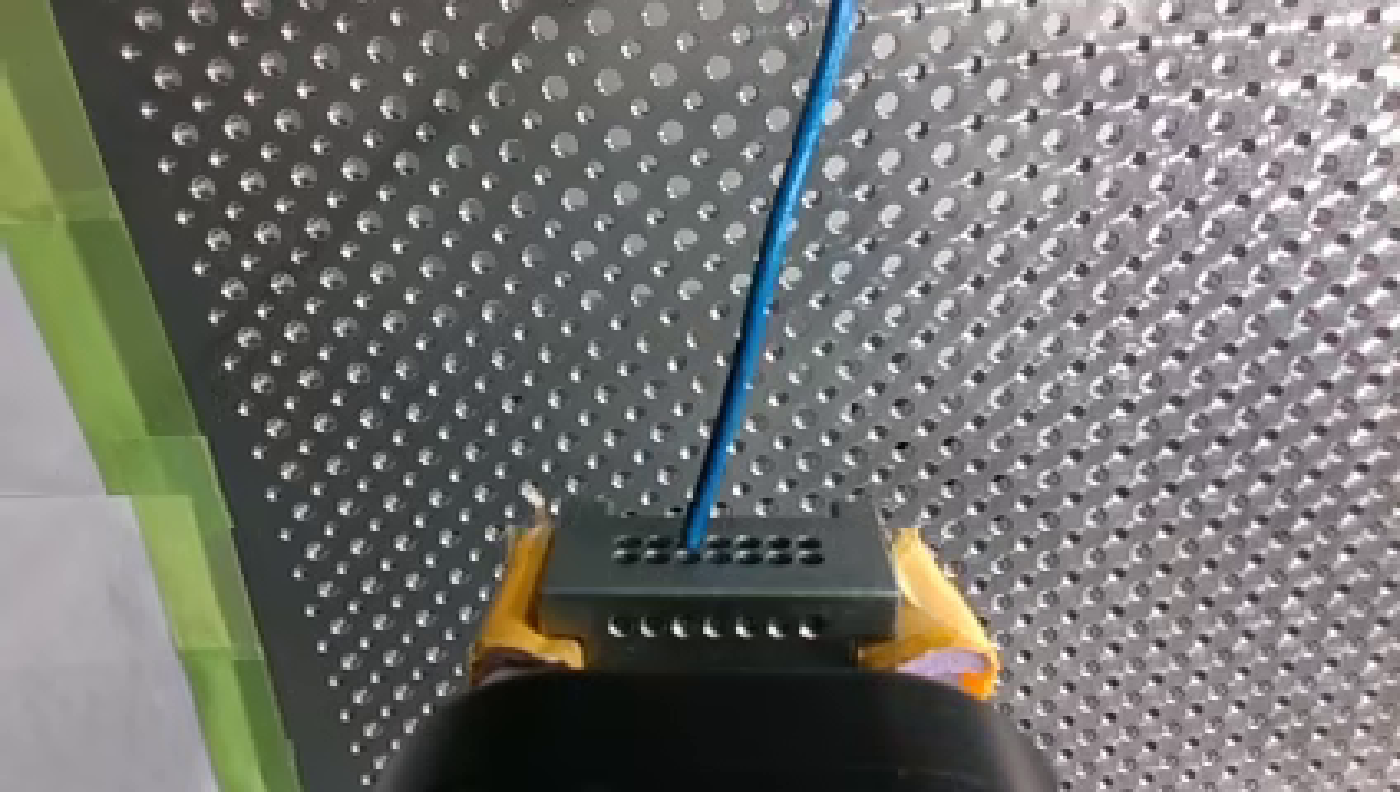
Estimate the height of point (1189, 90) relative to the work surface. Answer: About 0.0 cm
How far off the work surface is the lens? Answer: About 38.1 cm
